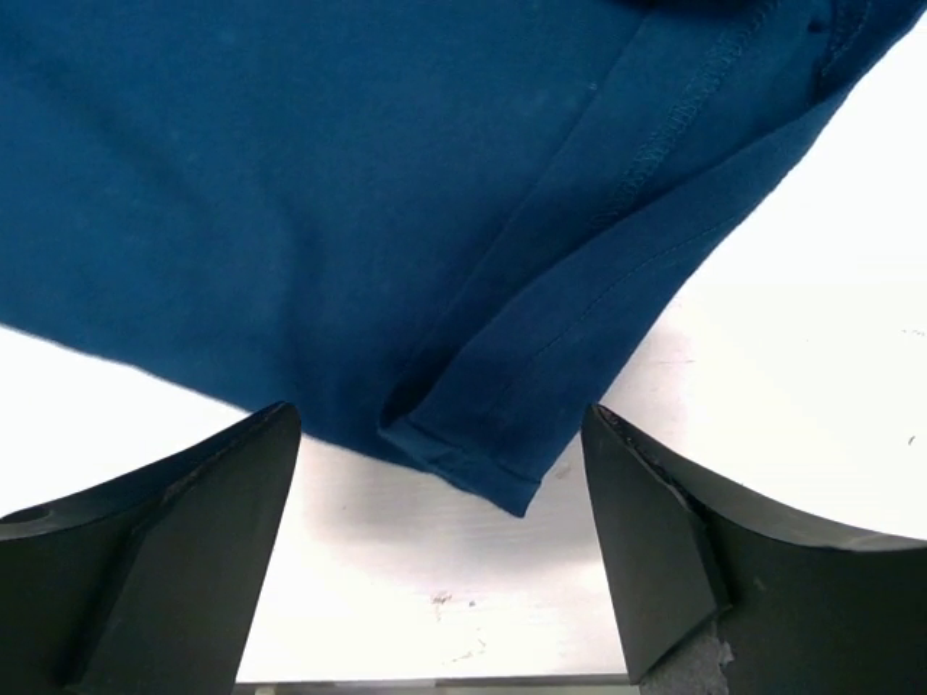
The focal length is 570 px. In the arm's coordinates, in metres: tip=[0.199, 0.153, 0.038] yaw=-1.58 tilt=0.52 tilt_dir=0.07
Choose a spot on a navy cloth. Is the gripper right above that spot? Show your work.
Navy cloth: at (403, 217)
Going straight down, the gripper lands at: (444, 392)
Offset right in the picture ≈ -0.011 m
Offset up in the picture ≈ 0.049 m
Picture right, in the arm's axes = (cos(yaw), sin(yaw)) = (cos(-1.58), sin(-1.58)) = (-0.009, -1.000)
Picture up, in the arm's axes = (-sin(yaw), cos(yaw)) = (1.000, -0.009)
Move = offset right * picture right + offset up * picture up = -0.011 * (-0.009, -1.000) + 0.049 * (1.000, -0.009) = (0.049, 0.011) m
Target = tip + move = (0.199, 0.153) + (0.049, 0.011) = (0.248, 0.164) m
Length of the move = sqrt(0.049^2 + 0.011^2) = 0.050 m
Lined up (within 0.02 m)? 0.050 >= 0.02, so no
